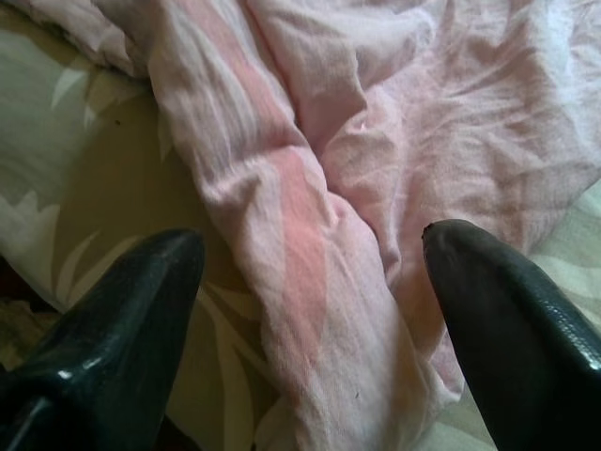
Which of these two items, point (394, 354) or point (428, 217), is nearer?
point (394, 354)

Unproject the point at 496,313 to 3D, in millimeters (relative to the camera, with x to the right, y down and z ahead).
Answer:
(38, 17, 71)

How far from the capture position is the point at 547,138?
122 millimetres

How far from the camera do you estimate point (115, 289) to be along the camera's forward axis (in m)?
0.066

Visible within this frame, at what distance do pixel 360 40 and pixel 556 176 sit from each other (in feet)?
0.271

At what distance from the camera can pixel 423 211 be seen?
11.8cm

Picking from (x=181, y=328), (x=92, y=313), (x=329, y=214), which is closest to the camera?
(x=92, y=313)

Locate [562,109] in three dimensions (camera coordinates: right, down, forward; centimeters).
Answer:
(8.9, -3.8, 12.6)

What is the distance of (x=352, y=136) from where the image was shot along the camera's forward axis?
128mm

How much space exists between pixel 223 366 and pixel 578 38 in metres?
0.185

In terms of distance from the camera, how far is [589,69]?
137 millimetres

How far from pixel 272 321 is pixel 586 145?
118mm

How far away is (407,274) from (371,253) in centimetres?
1.3

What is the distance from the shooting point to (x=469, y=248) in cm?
8.3

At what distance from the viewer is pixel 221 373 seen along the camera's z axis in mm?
136

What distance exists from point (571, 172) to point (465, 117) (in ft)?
0.124

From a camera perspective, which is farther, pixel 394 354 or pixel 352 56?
pixel 352 56

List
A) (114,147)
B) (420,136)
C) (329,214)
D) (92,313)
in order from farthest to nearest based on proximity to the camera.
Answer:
1. (114,147)
2. (420,136)
3. (329,214)
4. (92,313)

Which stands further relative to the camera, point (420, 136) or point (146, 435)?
point (420, 136)

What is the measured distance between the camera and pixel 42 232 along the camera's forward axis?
6.97 inches

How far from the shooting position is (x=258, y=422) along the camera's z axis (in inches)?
5.03

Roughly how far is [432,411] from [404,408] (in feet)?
0.042

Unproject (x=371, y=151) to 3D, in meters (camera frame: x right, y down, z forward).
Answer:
(0.025, -0.023, 0.127)
